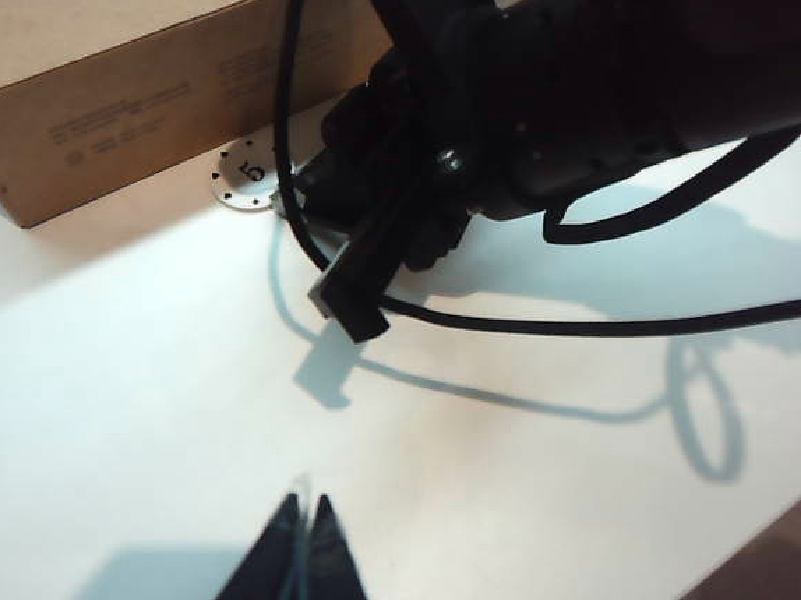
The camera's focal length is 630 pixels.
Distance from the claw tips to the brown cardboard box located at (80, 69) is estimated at 18.8 cm.
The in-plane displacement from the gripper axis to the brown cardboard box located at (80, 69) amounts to 9.2 cm left and 3.2 cm up.
